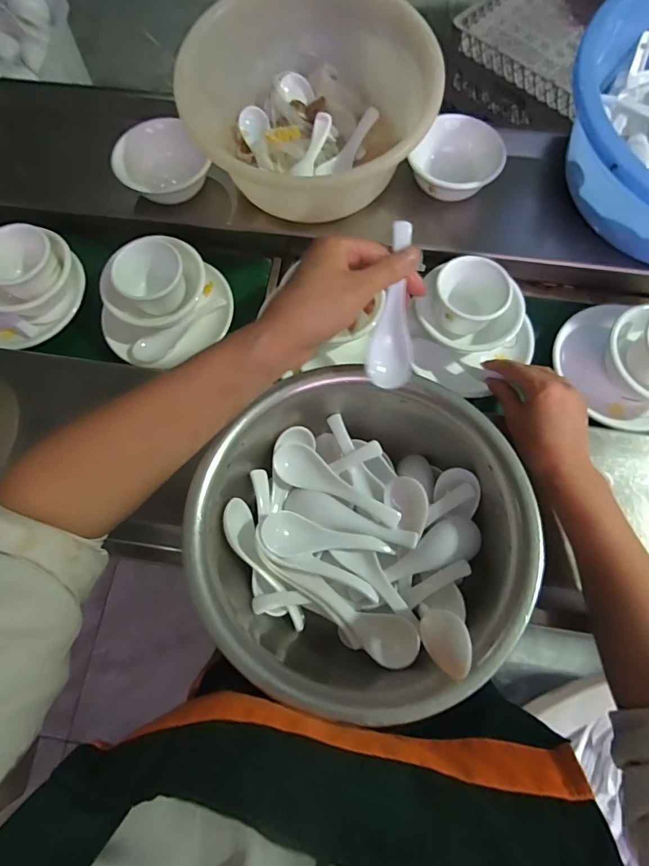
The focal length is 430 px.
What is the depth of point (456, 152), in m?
0.490
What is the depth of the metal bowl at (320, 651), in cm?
34.2
